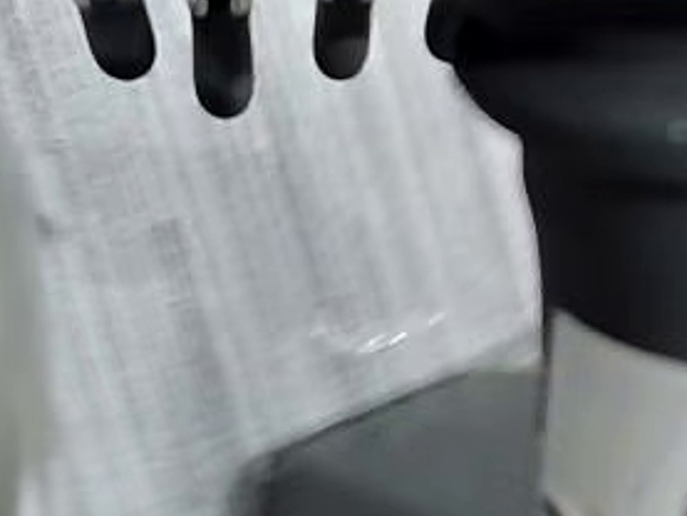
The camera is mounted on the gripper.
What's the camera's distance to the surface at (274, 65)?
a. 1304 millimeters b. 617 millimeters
b
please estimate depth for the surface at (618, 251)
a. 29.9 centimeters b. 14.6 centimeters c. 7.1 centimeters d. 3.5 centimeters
c
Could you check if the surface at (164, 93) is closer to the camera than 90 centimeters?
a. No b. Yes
b
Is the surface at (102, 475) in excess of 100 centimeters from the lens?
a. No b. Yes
a
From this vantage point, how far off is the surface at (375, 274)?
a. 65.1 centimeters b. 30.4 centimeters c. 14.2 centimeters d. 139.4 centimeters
a
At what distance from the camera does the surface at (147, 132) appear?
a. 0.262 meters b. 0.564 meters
b
